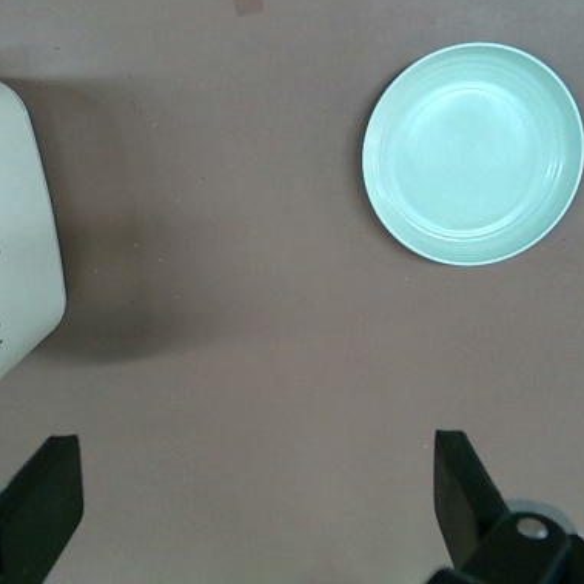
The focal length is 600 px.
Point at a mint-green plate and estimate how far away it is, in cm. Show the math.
Pixel: (473, 144)
Edges: (393, 234), (554, 73)
Size in pixels = √((554 - 393)² + (234 - 73)²) = 228 px
Actual size ≈ 20.0 cm
Distance from the camera = focal length · actual size / size in pixels = 600 · 20.0 / 228 = 52.6 cm
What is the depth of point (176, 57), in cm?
53.7
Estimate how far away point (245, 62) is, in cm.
53.8
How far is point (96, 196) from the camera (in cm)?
56.3
